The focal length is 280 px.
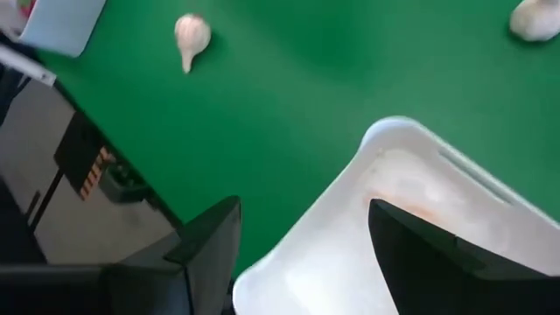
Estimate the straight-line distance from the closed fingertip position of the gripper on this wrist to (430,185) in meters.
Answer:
0.18

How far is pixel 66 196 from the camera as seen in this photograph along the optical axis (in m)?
1.90

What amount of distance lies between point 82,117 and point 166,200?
0.785ft

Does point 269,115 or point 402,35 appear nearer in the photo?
point 402,35

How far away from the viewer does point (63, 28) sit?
1.438 ft

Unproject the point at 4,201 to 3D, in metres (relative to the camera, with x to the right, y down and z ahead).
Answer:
(-2.101, 0.315, 2.144)

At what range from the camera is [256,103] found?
0.33 m

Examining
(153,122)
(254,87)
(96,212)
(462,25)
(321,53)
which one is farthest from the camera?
(96,212)

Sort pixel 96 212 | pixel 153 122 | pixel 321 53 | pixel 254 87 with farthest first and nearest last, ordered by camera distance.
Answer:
1. pixel 96 212
2. pixel 153 122
3. pixel 254 87
4. pixel 321 53

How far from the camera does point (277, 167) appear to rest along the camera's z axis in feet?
1.02

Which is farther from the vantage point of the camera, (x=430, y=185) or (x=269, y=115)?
(x=269, y=115)

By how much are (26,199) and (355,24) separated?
108.12 inches

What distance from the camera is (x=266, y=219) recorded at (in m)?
0.31

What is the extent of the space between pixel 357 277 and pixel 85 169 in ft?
6.75

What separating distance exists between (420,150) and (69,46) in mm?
542

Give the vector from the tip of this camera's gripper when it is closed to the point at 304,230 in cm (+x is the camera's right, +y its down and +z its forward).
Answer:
(1.0, 4.3, 14.0)

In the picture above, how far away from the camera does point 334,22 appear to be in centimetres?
29.5

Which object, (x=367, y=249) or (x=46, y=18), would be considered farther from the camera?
(x=46, y=18)

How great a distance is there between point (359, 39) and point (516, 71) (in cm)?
13.4

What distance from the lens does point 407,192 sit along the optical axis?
0.826 ft

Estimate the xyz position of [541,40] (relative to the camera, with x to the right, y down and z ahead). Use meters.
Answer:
(0.203, -0.093, 0.221)

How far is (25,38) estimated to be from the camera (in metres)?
0.41

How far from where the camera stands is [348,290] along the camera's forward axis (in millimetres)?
265

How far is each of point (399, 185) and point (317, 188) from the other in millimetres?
78

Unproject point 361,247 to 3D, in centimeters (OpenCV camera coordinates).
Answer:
(7.5, 8.1, 26.4)

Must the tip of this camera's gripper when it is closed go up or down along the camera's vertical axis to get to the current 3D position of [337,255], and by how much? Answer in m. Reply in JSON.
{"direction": "down", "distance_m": 0.074}

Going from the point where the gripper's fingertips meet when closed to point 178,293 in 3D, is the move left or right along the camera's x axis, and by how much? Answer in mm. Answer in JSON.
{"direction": "left", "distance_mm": 30}
